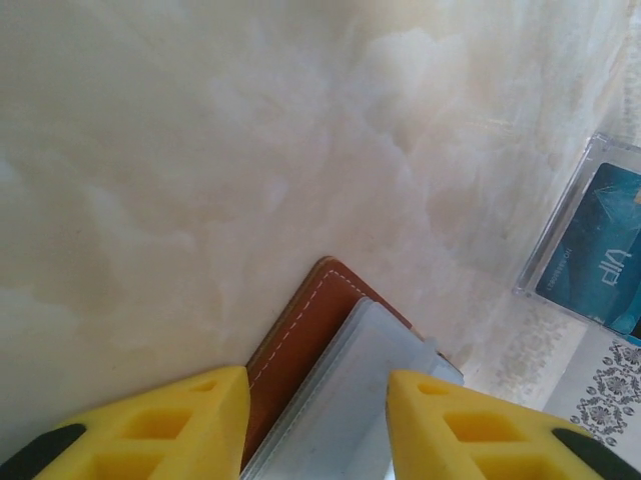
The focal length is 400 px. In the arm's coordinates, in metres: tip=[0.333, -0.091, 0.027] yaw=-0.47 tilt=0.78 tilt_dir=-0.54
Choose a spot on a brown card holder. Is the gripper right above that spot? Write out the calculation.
Brown card holder: pixel (314, 314)
Going straight down, the gripper lands at: (303, 375)
Gap right in the picture ≈ 0.009 m
Gap up in the picture ≈ 0.011 m
Picture right, in the arm's axes = (cos(yaw), sin(yaw)) = (cos(-0.47), sin(-0.47)) = (0.892, -0.453)
Picture up, in the arm's axes = (-sin(yaw), cos(yaw)) = (0.453, 0.892)
Move = gap right * picture right + gap up * picture up = 0.009 * (0.892, -0.453) + 0.011 * (0.453, 0.892) = (0.013, 0.006) m
Target = tip + move = (0.333, -0.091) + (0.013, 0.006) = (0.346, -0.085) m
Distance to move = sqrt(0.013^2 + 0.006^2) = 0.014 m
Lined up (within 0.02 m)? 0.014 < 0.02, so yes
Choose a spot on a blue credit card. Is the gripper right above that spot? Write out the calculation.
Blue credit card: pixel (591, 277)
Going straight down, the gripper lands at: (303, 375)
Gap right in the picture ≈ 0.200 m
Gap up in the picture ≈ -0.051 m, after correcting for the viewing angle (in raw pixels, the point is above the landing spot)
Picture right, in the arm's axes = (cos(yaw), sin(yaw)) = (cos(-0.47), sin(-0.47)) = (0.892, -0.453)
Picture up, in the arm's axes = (-sin(yaw), cos(yaw)) = (0.453, 0.892)
Move = gap right * picture right + gap up * picture up = 0.200 * (0.892, -0.453) + (-0.051) * (0.453, 0.892) = (0.155, -0.136) m
Target = tip + move = (0.333, -0.091) + (0.155, -0.136) = (0.488, -0.227) m
Distance to move = sqrt(0.155^2 + (-0.136)^2) = 0.206 m
Lined up (within 0.02 m)? 0.206 >= 0.02, so no
